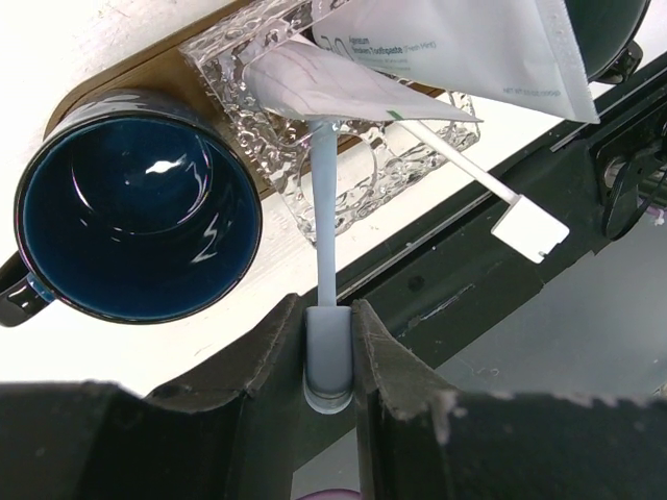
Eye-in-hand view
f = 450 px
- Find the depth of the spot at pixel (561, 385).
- I'd estimate 56.9 cm.
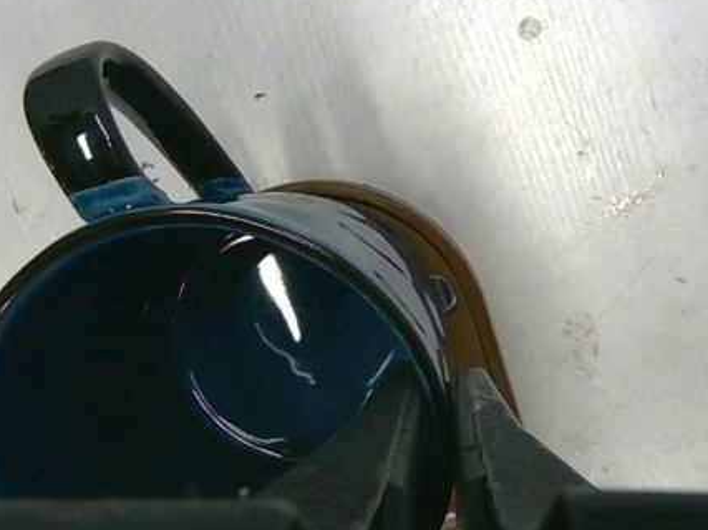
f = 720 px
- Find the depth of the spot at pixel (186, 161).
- I'd estimate 15.3 cm.
